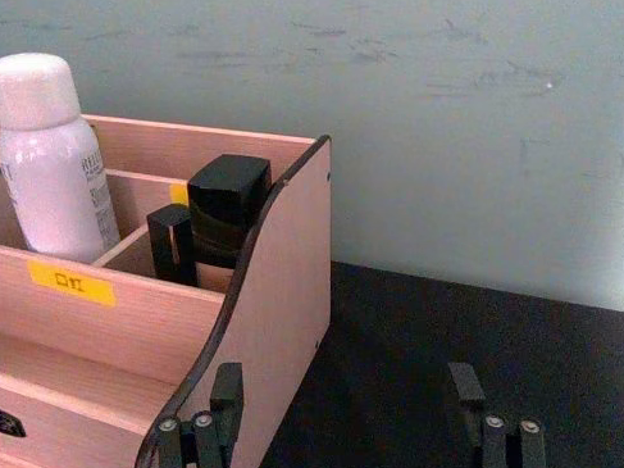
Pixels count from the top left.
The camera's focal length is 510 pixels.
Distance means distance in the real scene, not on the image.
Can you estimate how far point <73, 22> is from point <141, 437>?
about 372 millimetres
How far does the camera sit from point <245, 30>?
about 371 millimetres
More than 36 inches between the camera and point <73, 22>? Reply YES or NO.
NO
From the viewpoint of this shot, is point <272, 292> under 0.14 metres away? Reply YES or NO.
NO
